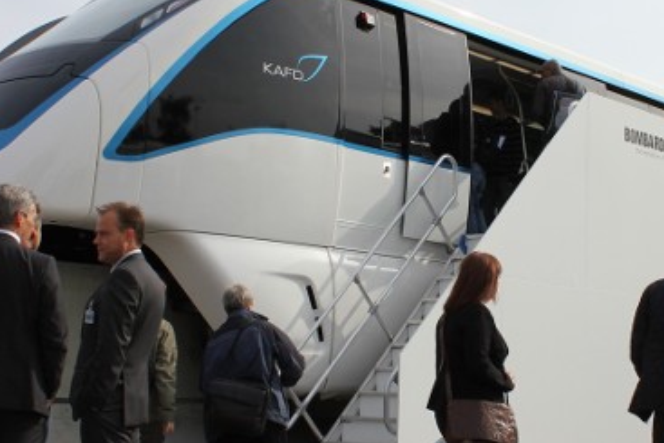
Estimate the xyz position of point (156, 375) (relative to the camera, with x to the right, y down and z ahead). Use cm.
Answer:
(-108, 96, 811)

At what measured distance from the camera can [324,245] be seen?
9677 mm

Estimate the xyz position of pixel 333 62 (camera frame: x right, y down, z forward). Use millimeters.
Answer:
(19, -1223, 9780)

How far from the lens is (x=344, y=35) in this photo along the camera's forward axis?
32.5 ft

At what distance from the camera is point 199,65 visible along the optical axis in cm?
898

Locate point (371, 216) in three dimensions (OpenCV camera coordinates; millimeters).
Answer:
(318, -44, 10040)

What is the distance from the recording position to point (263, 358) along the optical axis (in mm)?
8211

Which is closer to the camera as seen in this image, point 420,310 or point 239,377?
point 239,377

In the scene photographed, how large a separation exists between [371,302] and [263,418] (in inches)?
75.1

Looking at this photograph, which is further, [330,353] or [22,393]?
[330,353]

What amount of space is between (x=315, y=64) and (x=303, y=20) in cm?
34

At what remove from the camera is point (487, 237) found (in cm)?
922

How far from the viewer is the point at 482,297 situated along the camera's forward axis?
653 cm

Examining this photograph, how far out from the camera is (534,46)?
12.1 m

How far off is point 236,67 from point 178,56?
462 millimetres

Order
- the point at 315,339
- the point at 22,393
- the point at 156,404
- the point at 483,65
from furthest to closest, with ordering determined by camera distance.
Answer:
the point at 483,65 > the point at 315,339 > the point at 156,404 > the point at 22,393

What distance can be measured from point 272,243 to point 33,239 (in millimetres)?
3234

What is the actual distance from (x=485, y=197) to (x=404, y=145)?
1.20 meters

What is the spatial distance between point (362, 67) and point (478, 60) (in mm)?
1669

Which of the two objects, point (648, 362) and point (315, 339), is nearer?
point (648, 362)

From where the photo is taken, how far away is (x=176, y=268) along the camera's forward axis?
356 inches

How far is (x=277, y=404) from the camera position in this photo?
27.6ft

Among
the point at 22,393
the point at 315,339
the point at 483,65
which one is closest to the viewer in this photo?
the point at 22,393
